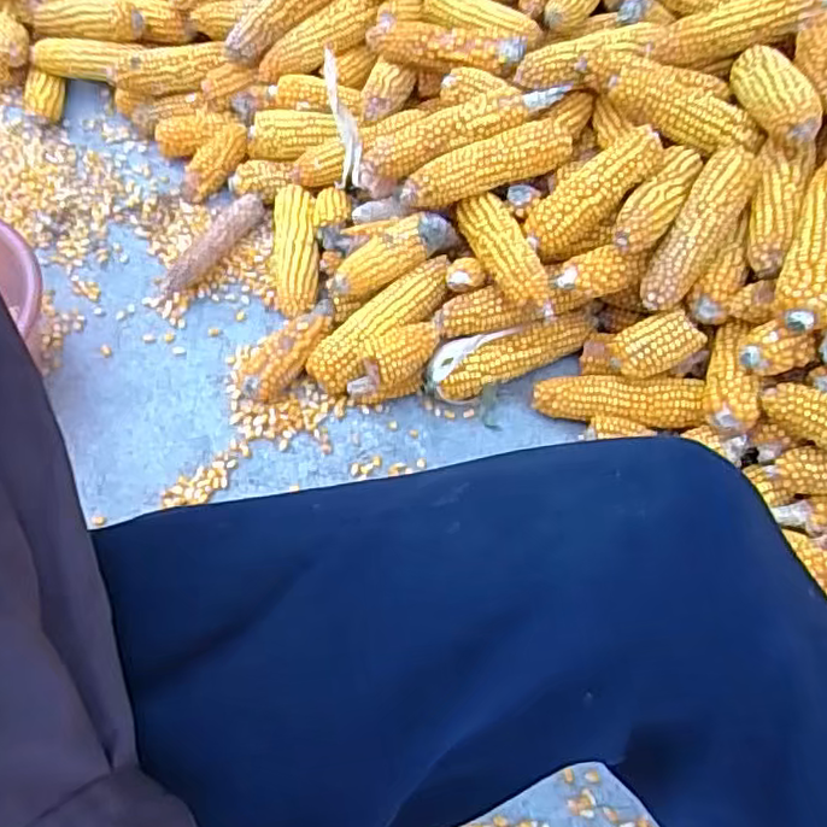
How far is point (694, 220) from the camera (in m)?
0.69
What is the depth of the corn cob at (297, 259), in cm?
83.8
